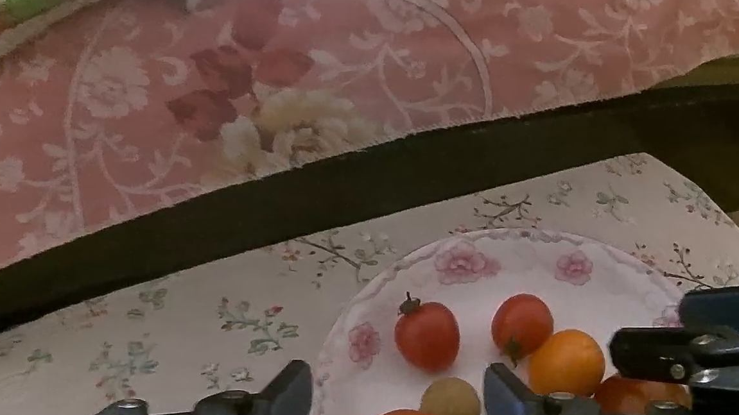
**Question:** If one sentence says the rose-patterned dish at (596, 290) is not left of centre and another says the rose-patterned dish at (596, 290) is not right of centre, which sentence is correct, the second or the first? Format: JSON
**Answer:** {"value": "the first"}

**Question:** If someone blew on the rose-patterned dish at (596, 290) from the side facing the middle of the photo, which way would it drift in the image, right or left? Format: JSON
**Answer:** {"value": "right"}

